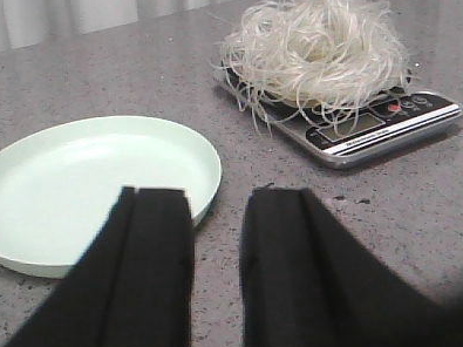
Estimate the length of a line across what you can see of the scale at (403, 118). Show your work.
Real size ≈ 14.4 cm
Edges: (289, 137), (460, 118)
Size in the image = √((460 − 289)² + (137 − 118)²) = 172 px
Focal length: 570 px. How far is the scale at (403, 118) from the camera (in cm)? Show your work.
Distance = focal length × real size / size in the image = 570 × 14.4 / 172 = 47.7 cm
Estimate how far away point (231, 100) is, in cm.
57.1
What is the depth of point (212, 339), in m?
0.310
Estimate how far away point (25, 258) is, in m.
0.370
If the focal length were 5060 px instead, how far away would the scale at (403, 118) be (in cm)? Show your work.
Distance = focal length × real size / size in the image = 5060 × 14.4 / 172 = 423.6 cm
